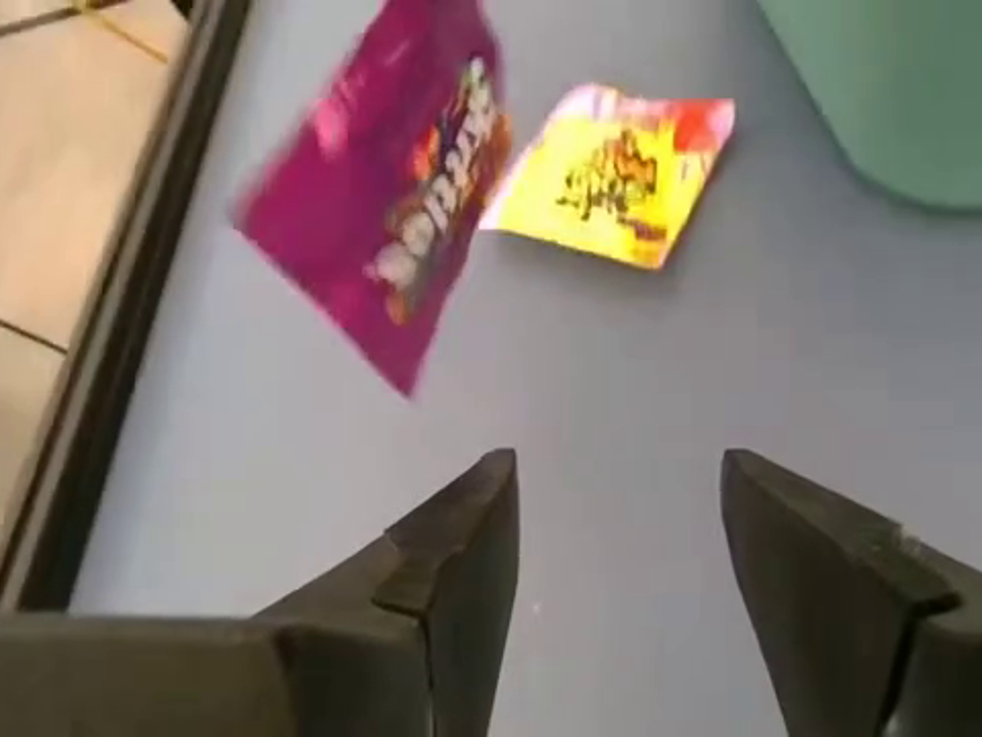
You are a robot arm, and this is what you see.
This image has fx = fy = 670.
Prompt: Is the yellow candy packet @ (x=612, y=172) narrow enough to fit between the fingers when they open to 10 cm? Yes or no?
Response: yes

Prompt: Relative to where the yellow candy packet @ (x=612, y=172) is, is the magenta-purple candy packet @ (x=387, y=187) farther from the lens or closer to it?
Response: closer

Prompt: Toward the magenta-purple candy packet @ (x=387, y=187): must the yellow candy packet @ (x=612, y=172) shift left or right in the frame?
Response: left

